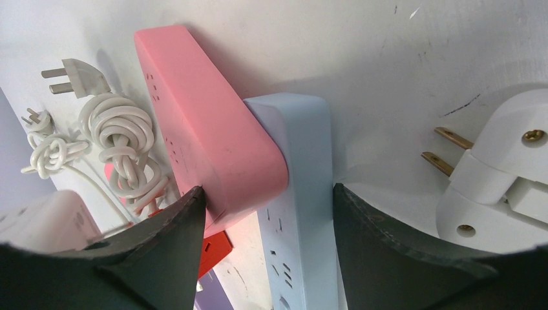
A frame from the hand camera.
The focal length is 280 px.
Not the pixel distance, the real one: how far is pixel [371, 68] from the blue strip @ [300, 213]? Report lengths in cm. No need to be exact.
7
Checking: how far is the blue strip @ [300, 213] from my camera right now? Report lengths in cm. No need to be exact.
13
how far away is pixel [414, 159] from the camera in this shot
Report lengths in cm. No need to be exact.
13
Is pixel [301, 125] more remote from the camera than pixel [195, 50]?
No.
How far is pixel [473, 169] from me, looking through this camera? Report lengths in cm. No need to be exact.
10
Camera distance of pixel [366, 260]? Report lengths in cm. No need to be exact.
9
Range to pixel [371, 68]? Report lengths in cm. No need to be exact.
12
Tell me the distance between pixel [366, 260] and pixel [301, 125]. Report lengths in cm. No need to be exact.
6
